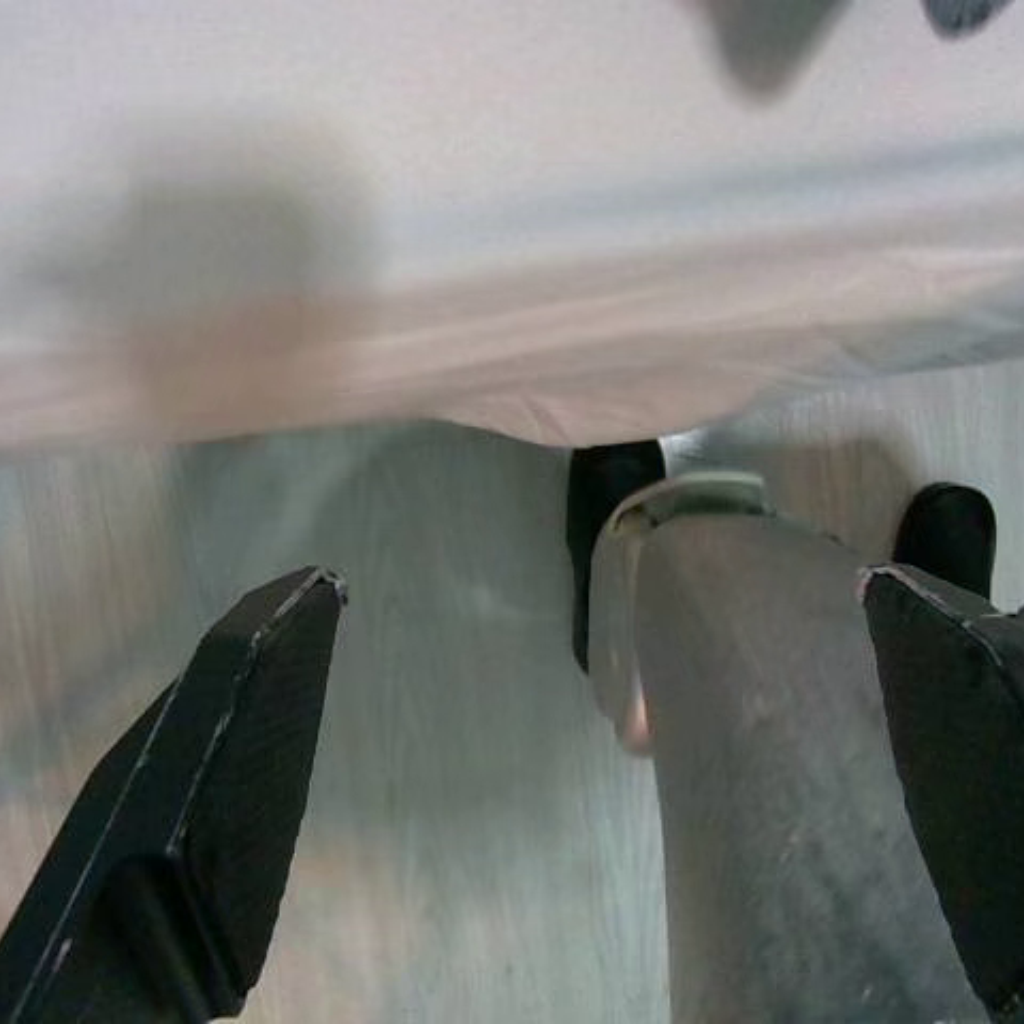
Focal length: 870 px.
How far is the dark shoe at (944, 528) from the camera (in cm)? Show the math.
Physical span ≈ 6.5 cm
Edges: (905, 513), (996, 549)
Span in the image = √((996 − 905)² + (549 − 513)²) = 98 px
Depth = focal length × physical span / span in the image = 870 × 6.5 / 98 = 57.7 cm
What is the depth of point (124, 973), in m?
0.07
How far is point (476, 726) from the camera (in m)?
0.62
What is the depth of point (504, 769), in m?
0.63
